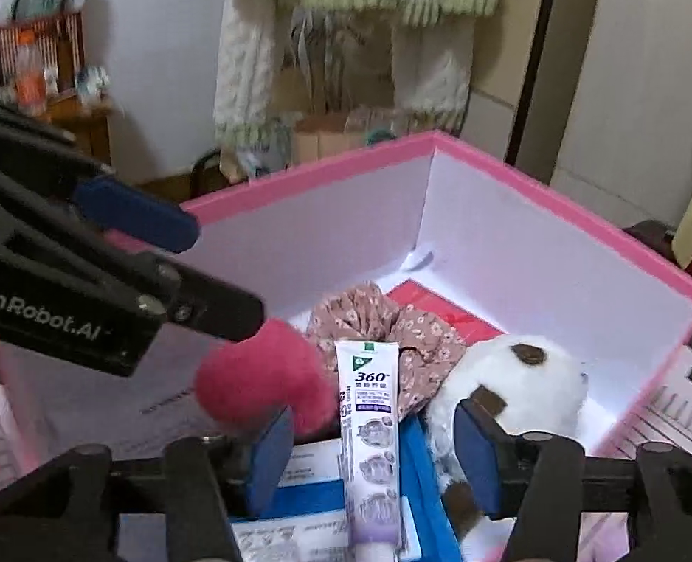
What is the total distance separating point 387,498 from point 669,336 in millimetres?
174

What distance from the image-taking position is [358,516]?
0.684 ft

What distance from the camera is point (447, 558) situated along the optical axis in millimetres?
208

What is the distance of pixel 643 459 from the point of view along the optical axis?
8.4 cm

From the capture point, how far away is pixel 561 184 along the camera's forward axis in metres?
1.010

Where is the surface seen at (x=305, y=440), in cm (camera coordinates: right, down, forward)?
(-1.9, 7.3, 24.3)

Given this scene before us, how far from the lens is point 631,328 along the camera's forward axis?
10.95 inches

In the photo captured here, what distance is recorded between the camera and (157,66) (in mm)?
1413

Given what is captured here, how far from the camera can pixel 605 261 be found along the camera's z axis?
0.917ft

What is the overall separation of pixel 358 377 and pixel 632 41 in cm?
84.7

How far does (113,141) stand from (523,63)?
1.123 metres

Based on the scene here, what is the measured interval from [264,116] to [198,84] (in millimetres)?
609

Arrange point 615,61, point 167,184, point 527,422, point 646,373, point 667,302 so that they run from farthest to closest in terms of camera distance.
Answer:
point 167,184, point 615,61, point 646,373, point 667,302, point 527,422

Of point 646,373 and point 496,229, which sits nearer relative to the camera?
point 646,373

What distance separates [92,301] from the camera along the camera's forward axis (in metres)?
0.106

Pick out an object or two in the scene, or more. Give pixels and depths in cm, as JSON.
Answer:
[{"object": "blue carton", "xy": [431, 488], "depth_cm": 23.3}, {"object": "floral scrunchie", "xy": [416, 341], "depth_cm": 27.9}, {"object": "pink box", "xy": [557, 253], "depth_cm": 30.5}, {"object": "toothpaste tube", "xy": [375, 444], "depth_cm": 23.2}, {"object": "fuzzy pink ball", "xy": [261, 381], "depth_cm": 23.9}]

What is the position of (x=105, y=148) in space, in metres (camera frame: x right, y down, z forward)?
(-0.528, -0.289, 1.096)

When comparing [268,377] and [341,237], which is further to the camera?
[341,237]
